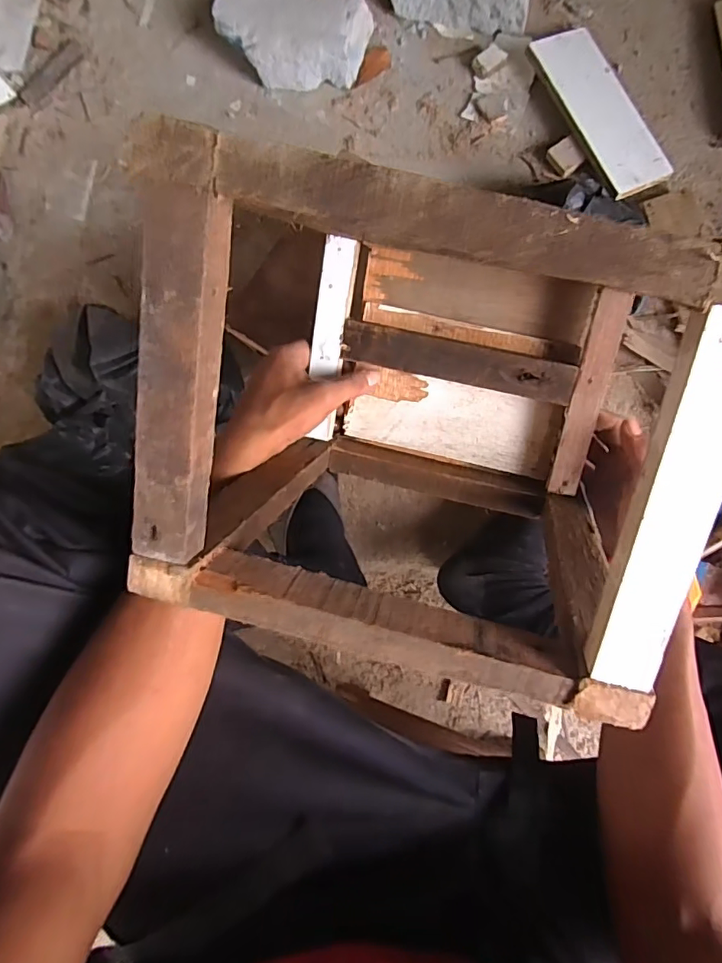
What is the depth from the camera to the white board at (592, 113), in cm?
73.3
